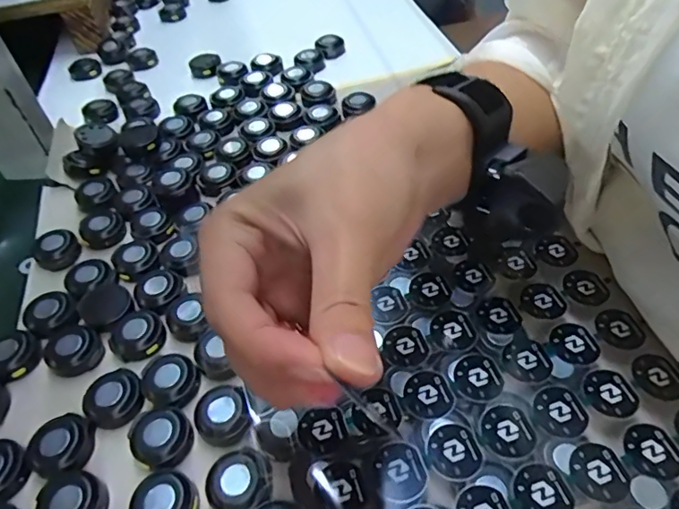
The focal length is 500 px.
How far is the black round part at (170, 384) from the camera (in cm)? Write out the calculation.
Endpoints: (140, 382), (200, 382)
Actual span ≈ 3.2 cm
Apparent span = 200 − 140 = 60 px
Distance = focal length × actual span / apparent span = 500 × 3.2 / 60 = 26.7 cm
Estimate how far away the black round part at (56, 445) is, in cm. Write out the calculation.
Endpoints: (27, 446), (94, 446)
Actual span ≈ 3.4 cm
Apparent span = 94 − 27 = 67 px
Distance = focal length × actual span / apparent span = 500 × 3.4 / 67 = 25.4 cm
